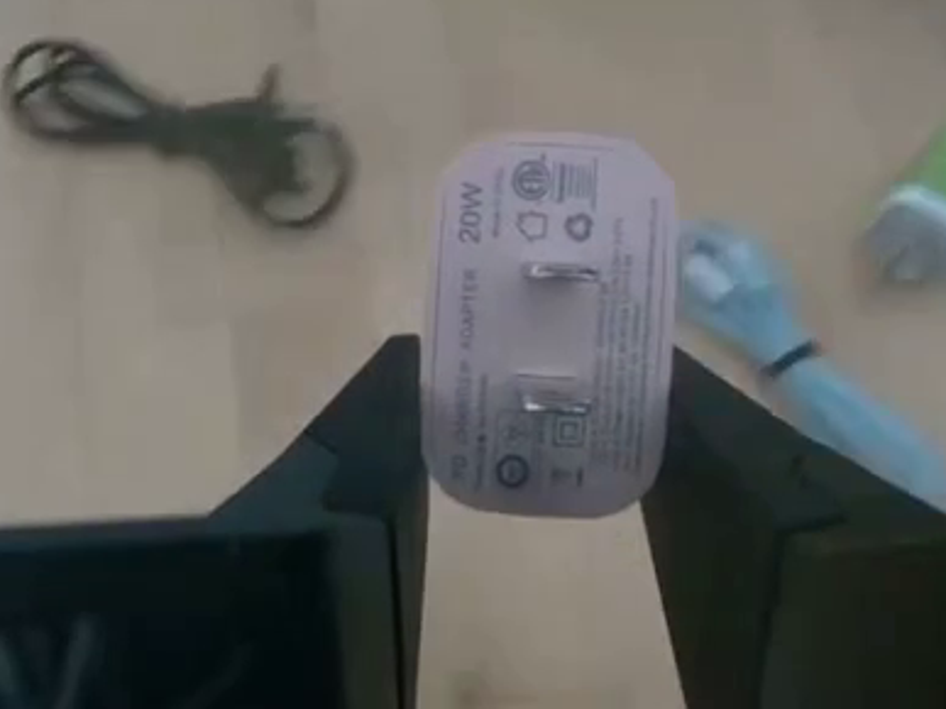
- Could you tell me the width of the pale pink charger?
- around 0.027 m
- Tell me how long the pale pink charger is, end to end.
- around 0.044 m
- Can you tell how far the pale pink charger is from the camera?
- around 0.089 m
